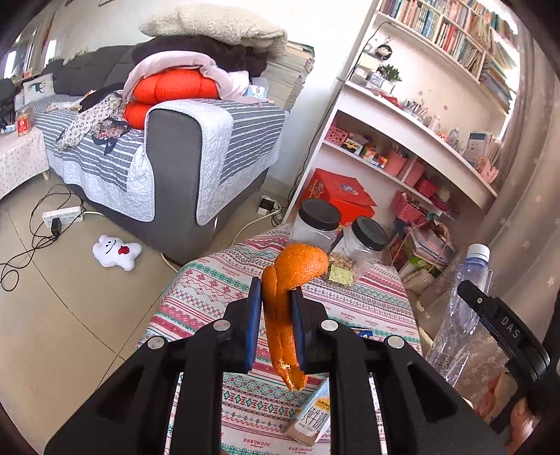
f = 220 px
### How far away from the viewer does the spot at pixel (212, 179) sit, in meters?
0.52

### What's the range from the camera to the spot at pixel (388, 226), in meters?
1.34

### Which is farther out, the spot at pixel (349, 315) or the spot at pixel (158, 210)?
spot at pixel (158, 210)

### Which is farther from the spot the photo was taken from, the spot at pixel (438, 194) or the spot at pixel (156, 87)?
spot at pixel (438, 194)

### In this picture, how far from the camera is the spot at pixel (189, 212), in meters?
0.53

